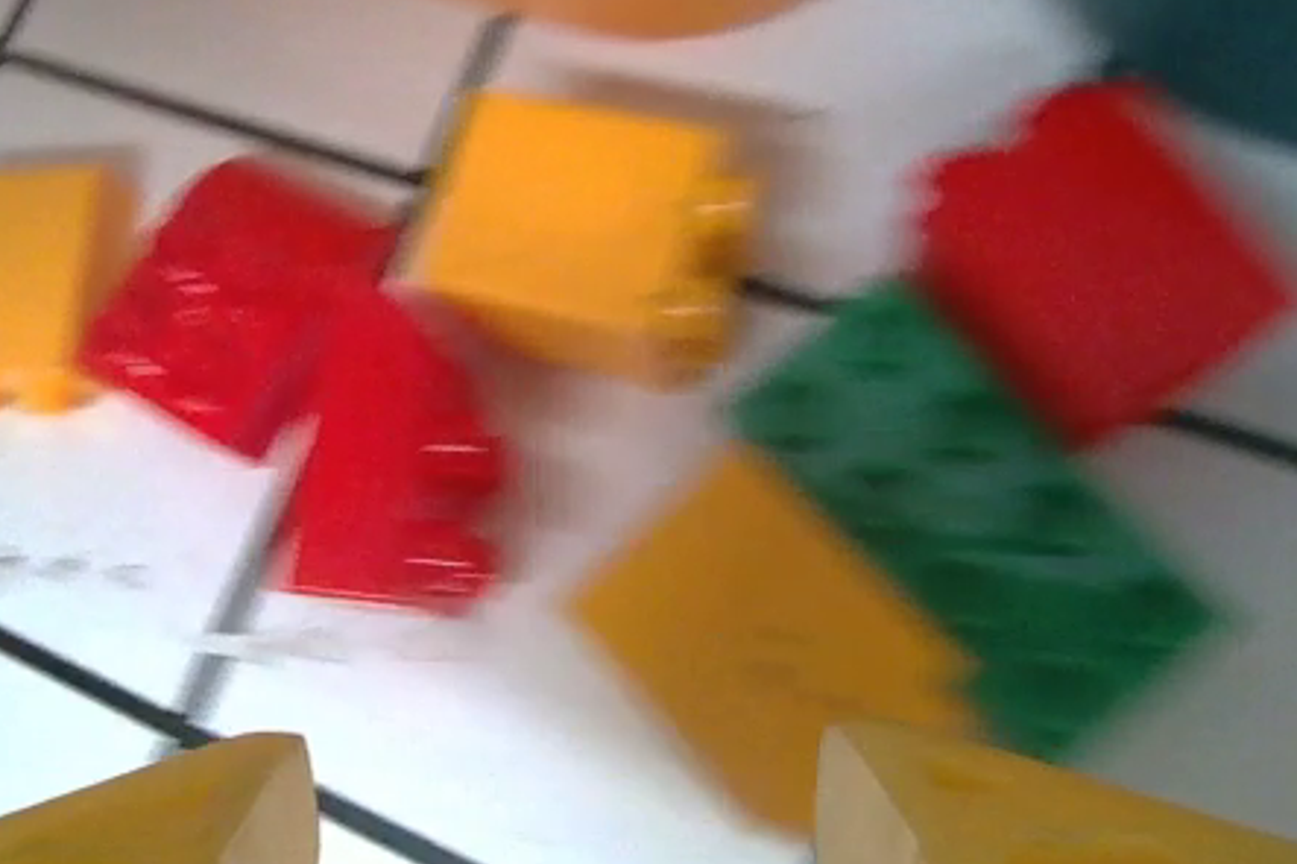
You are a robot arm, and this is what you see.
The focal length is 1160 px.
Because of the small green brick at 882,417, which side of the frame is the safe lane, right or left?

left

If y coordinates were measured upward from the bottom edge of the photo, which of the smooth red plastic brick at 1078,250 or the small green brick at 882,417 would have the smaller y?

the small green brick

